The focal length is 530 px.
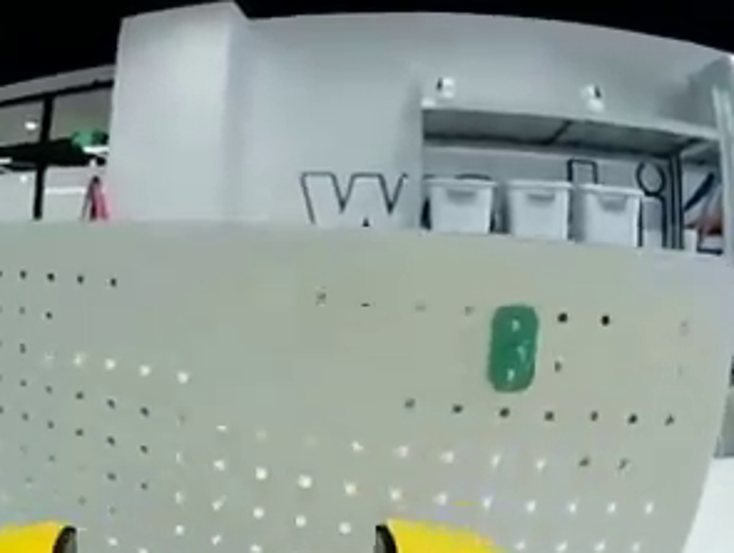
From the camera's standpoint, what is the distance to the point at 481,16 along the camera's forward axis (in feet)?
8.82

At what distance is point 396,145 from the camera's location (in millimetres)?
2711

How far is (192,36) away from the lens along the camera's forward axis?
2557 mm

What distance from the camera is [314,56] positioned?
2.75 metres

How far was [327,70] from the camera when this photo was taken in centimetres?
274.2

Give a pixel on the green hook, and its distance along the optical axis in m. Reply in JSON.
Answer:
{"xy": [511, 347], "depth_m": 0.266}

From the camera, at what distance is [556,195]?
2060 mm

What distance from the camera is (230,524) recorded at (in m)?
0.28

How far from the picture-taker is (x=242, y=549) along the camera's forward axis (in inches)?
11.12

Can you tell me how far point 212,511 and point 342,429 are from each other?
97mm

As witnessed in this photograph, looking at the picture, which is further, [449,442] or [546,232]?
[546,232]

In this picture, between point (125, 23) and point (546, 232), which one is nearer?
point (546, 232)

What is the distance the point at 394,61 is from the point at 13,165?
3.04 meters

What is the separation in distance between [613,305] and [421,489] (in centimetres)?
14.1

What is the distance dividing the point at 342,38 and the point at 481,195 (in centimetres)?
129.3

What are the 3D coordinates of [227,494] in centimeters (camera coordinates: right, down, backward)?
(-7.7, 12.9, -28.3)

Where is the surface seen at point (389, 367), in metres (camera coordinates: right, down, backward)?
(0.013, 0.047, -0.273)

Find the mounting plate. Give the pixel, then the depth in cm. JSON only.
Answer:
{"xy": [292, 442], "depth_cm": 27.9}
